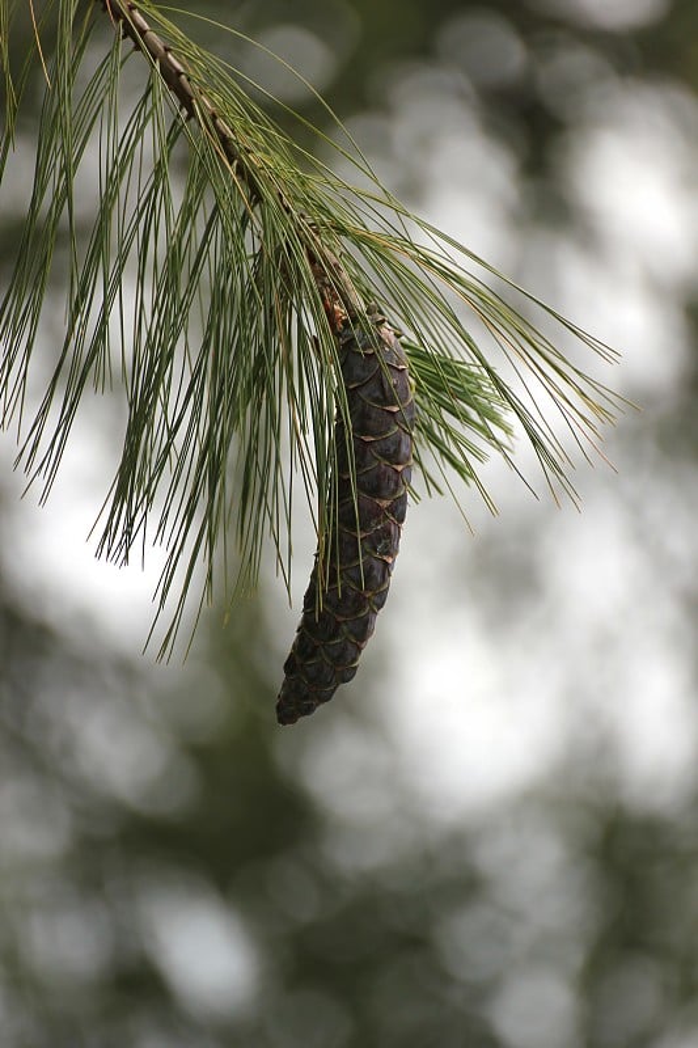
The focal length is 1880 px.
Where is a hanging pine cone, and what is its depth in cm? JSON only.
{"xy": [355, 518], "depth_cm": 70.9}
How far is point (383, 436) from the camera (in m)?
0.705
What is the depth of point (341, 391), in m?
0.714
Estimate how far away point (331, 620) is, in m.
0.703
